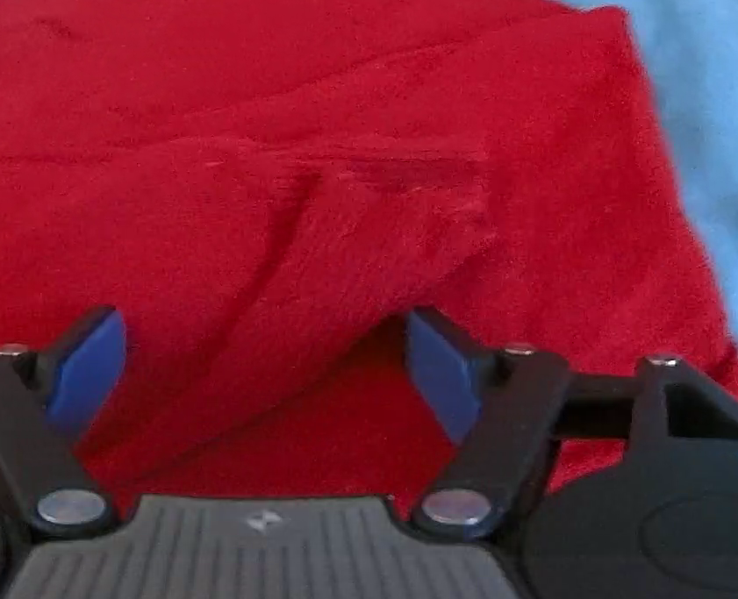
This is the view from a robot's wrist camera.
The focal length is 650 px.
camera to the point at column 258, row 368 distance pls Roughly 13.3 centimeters.
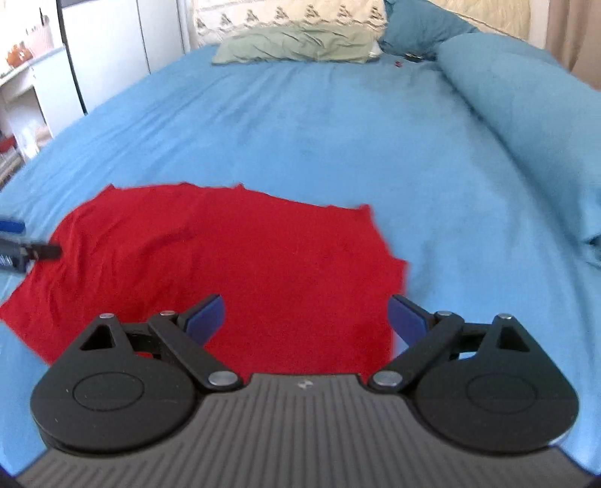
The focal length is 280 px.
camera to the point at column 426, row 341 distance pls Roughly 7.2 centimeters.
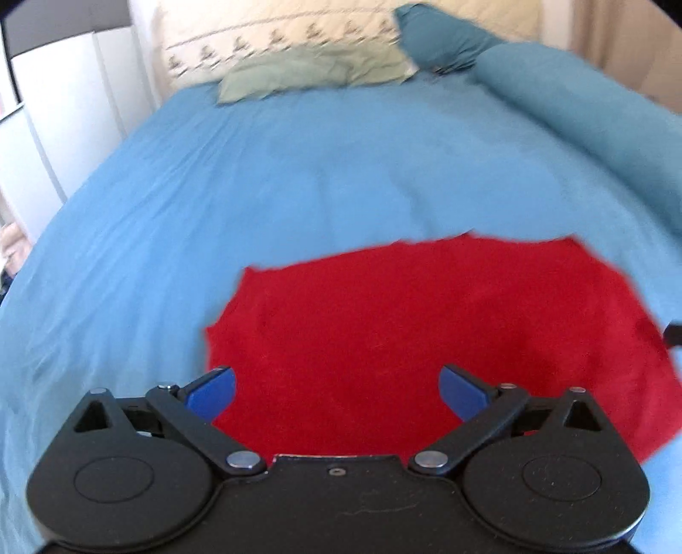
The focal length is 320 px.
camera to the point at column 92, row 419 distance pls Roughly 7.1 centimeters.
